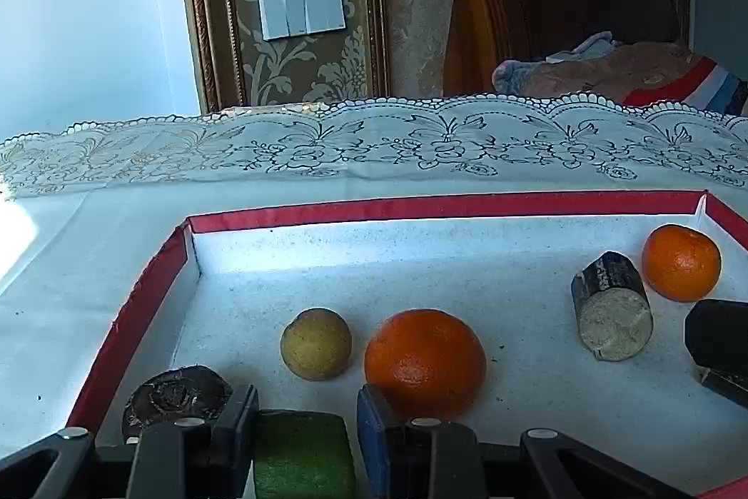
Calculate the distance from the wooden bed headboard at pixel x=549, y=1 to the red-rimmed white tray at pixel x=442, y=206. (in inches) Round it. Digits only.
50

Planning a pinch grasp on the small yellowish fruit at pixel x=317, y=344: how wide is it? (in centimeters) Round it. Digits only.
3

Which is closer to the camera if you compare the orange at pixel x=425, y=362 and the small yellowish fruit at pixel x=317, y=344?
orange

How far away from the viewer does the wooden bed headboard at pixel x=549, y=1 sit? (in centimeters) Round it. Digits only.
119

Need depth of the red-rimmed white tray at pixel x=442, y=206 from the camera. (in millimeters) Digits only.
273

